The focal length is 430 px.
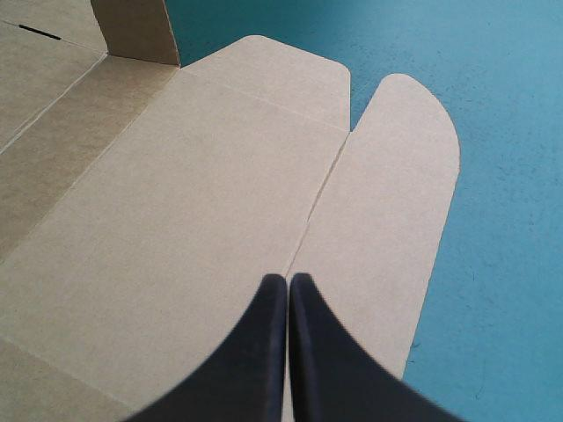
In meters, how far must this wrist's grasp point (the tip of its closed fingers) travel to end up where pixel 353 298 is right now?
0.202

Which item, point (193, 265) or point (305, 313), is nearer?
point (305, 313)

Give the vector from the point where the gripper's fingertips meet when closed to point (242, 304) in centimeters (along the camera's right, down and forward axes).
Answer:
(-2.8, 4.8, 18.3)

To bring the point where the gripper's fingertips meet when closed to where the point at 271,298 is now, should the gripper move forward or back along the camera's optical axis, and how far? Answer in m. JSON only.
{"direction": "back", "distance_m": 0.021}

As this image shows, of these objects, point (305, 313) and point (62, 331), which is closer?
point (305, 313)

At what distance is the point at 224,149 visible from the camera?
1.273 ft

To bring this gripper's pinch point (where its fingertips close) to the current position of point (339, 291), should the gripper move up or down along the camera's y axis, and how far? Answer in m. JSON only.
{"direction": "down", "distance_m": 0.041}

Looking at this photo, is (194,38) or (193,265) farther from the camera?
(194,38)

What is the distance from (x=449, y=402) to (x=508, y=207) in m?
0.168

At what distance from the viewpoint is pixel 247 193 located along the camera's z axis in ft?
1.183

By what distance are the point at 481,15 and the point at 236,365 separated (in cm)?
56.3

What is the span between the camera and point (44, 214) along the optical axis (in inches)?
13.49

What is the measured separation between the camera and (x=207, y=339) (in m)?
0.291

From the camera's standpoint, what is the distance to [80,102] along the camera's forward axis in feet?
1.361

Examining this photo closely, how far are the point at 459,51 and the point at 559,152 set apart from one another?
0.507ft

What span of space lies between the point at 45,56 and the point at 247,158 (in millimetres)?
251

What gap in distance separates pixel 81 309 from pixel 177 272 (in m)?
0.067

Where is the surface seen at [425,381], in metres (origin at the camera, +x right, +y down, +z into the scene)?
(0.093, 0.123, 0.283)

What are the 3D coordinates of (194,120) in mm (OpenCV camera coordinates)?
(-80, -66, 407)

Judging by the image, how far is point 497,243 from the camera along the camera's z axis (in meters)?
0.342

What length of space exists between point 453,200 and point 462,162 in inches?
1.75

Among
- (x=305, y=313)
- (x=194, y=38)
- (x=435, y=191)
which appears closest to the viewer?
(x=305, y=313)

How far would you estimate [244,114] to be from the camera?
0.414 meters

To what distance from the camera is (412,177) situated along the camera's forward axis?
0.379 metres

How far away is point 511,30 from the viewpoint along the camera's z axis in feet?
1.659

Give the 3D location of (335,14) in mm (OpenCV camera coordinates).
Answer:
(65, -208, 515)

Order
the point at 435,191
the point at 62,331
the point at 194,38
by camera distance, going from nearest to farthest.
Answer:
the point at 62,331 → the point at 435,191 → the point at 194,38
